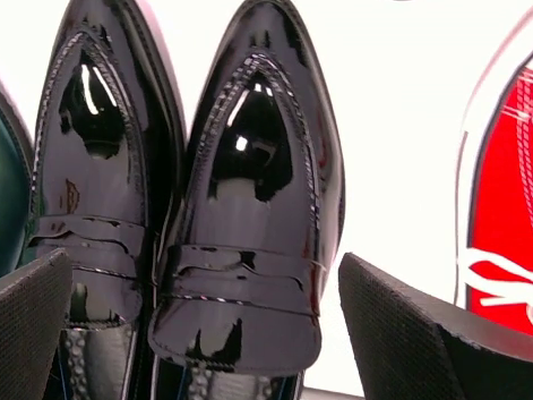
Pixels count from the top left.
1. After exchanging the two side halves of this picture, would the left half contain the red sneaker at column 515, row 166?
yes
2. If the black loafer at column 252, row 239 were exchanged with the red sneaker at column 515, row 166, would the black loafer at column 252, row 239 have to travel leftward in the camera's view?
no
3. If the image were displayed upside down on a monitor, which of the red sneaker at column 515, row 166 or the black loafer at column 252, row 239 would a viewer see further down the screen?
the red sneaker
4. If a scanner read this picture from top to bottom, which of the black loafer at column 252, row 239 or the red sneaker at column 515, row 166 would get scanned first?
the red sneaker
